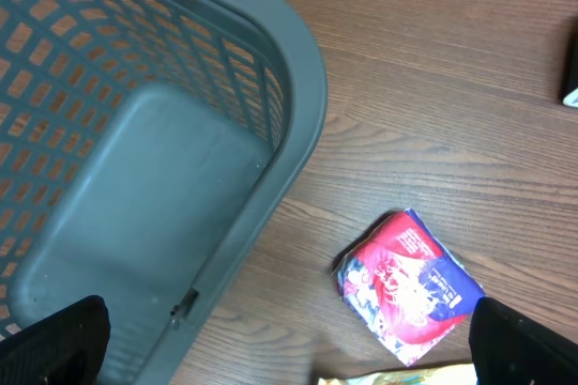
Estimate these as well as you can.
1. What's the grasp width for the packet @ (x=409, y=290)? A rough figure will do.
12 cm wide.
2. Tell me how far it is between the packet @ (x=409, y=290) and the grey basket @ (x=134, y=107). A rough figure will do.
That's roughly 41 cm.
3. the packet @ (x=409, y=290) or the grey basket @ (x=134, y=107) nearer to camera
Closer: the packet
